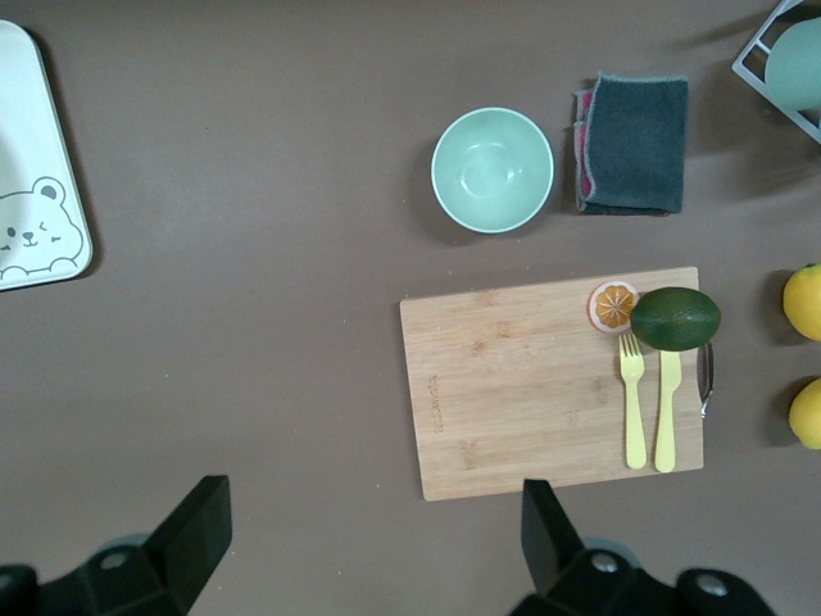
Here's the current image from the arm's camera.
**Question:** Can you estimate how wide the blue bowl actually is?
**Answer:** 0.118 meters or so.

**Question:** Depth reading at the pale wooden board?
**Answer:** About 0.554 meters.

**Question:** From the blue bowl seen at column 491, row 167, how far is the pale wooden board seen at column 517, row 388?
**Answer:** I get 0.242 meters.

